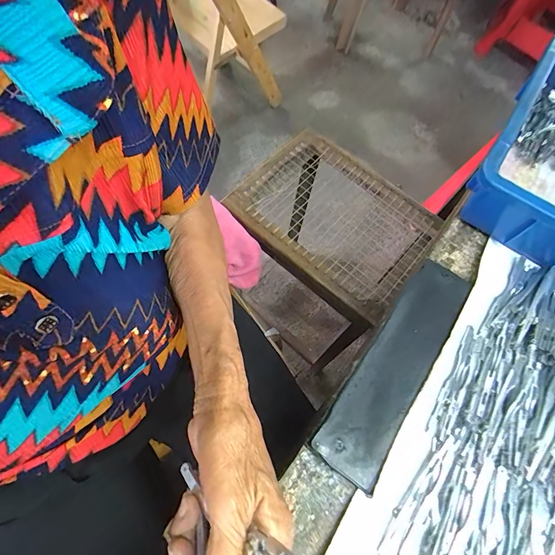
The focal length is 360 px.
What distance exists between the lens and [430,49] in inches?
74.57

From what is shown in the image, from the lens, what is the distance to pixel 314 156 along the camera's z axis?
66.4 cm

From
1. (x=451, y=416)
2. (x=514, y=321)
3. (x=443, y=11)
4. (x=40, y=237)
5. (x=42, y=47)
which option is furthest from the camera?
(x=443, y=11)

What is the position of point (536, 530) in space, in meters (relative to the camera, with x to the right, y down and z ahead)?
(0.192, 0.188, 0.264)

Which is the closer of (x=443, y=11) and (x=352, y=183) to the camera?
(x=352, y=183)

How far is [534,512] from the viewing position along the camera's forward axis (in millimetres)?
268

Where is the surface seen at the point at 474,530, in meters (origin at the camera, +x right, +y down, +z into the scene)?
(0.144, 0.186, 0.261)

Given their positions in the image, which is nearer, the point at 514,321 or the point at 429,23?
the point at 514,321

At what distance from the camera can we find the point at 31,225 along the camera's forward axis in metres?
0.165

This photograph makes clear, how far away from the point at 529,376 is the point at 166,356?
33.0cm

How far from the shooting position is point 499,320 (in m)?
0.332

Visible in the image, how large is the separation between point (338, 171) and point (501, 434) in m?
0.505

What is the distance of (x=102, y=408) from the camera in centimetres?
30.5

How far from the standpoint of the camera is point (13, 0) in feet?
0.367

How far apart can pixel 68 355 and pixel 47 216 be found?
0.103 metres

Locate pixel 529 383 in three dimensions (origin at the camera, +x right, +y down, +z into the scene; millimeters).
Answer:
(213, 90, 301)

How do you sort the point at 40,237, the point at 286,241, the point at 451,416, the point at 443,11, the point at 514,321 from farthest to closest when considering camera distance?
the point at 443,11 > the point at 286,241 > the point at 514,321 > the point at 451,416 > the point at 40,237

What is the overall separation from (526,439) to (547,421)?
27 millimetres

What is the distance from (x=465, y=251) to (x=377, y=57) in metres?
1.827

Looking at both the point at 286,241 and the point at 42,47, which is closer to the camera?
the point at 42,47

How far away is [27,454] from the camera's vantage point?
0.825 feet

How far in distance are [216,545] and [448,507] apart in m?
0.191

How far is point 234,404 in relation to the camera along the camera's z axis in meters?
0.208
